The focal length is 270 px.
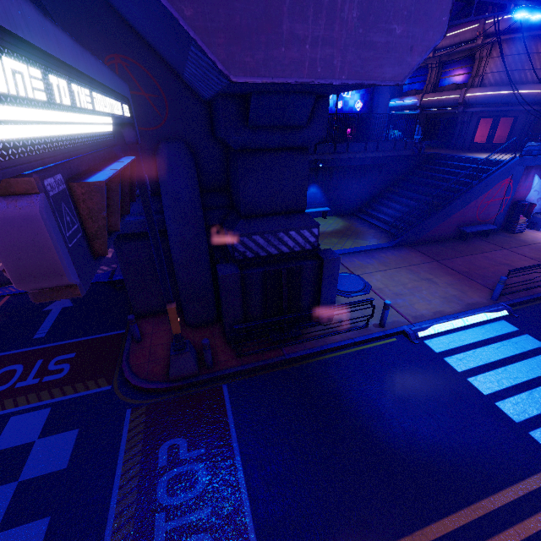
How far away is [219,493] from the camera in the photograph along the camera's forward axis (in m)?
5.65

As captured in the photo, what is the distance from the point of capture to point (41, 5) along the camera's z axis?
26.9 ft

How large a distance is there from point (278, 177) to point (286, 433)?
6.91m

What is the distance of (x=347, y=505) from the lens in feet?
17.8

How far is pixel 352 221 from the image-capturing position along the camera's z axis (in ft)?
66.4

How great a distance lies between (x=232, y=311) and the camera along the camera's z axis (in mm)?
8625

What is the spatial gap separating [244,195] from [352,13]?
182 inches

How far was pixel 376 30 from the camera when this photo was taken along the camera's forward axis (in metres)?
4.40

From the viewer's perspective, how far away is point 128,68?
751 centimetres

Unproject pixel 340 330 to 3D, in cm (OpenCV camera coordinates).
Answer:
(252, 215, 976)

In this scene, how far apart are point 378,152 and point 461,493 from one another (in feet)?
66.0

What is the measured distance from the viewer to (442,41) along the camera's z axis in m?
24.2

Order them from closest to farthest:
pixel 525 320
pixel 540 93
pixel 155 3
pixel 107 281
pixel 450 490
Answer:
1. pixel 155 3
2. pixel 450 490
3. pixel 525 320
4. pixel 107 281
5. pixel 540 93

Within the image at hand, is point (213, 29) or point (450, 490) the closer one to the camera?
point (213, 29)

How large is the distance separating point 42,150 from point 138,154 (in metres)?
4.33

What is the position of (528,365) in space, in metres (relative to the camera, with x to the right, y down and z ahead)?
(8.10, 2.98, 8.48)

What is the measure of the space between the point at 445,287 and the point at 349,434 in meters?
8.68

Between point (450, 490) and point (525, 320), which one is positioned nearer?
point (450, 490)

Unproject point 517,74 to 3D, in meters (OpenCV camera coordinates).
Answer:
(19.27, -15.25, 21.08)

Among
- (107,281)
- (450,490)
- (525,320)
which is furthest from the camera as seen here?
(107,281)

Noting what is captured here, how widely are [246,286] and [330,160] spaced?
47.5ft

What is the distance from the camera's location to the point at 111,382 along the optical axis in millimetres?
8117
